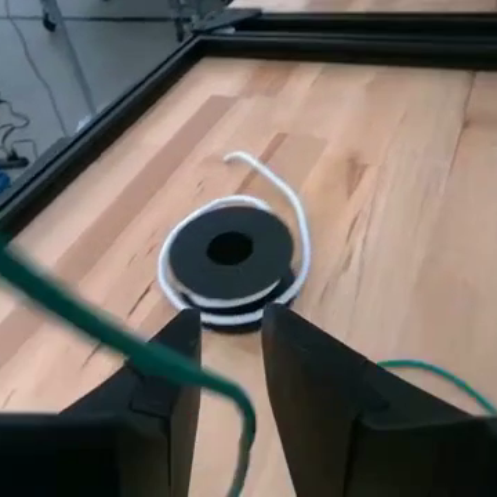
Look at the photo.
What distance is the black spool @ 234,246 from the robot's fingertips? roughly 14.4 cm
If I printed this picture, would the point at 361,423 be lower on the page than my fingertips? yes
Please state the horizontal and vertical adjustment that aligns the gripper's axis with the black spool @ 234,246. right: 1.2 cm and down: 2.7 cm
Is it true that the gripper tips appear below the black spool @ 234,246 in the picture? yes
